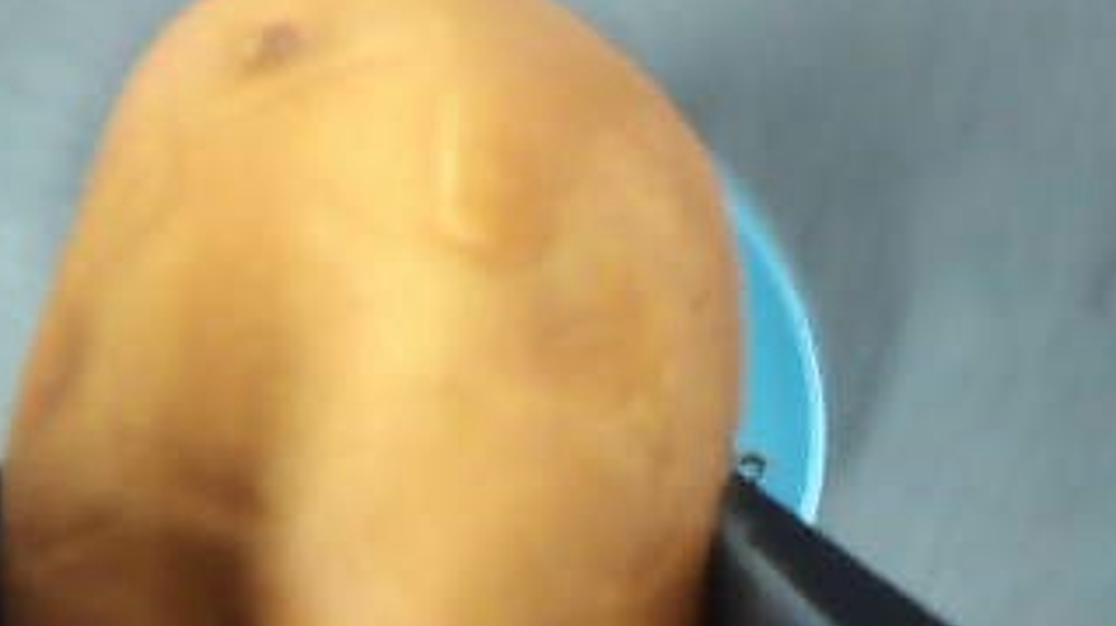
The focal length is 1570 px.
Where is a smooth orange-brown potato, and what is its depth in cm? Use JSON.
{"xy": [383, 456], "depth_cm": 9.6}
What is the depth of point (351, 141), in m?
0.104
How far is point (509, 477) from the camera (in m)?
0.098
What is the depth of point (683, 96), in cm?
32.1
